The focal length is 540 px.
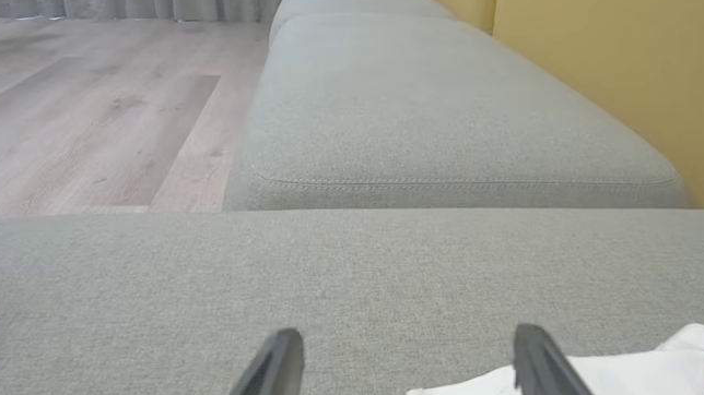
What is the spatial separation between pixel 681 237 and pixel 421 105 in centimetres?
40.4

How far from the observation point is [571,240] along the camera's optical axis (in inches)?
14.89

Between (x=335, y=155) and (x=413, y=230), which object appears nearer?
(x=413, y=230)

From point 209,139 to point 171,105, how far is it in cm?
38.1

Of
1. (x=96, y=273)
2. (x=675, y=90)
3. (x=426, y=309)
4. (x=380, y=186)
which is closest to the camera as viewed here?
(x=426, y=309)

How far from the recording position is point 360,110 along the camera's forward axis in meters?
0.71

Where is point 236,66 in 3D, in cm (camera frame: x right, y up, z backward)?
(-50.7, 57.6, -259.4)

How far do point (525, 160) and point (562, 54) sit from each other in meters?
0.60

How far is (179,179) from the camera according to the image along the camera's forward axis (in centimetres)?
142.1

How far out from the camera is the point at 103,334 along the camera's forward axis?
0.28 m

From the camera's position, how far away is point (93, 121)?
5.946 ft

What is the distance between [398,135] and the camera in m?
0.65

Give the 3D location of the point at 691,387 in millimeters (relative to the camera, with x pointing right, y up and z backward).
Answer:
(124, -68, -174)

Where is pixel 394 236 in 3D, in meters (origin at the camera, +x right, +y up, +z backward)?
(0.031, -0.028, -0.390)

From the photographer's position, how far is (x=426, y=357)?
0.843ft

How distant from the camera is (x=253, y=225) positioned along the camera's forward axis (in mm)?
418

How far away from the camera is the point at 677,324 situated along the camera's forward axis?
27.7 cm

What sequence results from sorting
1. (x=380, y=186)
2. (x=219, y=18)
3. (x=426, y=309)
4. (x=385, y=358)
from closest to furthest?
(x=385, y=358)
(x=426, y=309)
(x=380, y=186)
(x=219, y=18)

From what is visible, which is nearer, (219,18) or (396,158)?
(396,158)

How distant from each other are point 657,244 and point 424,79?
51.5cm

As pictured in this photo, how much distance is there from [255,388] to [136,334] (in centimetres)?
21.6

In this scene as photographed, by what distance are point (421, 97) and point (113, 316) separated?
54.1cm

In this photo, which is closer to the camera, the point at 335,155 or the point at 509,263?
the point at 509,263
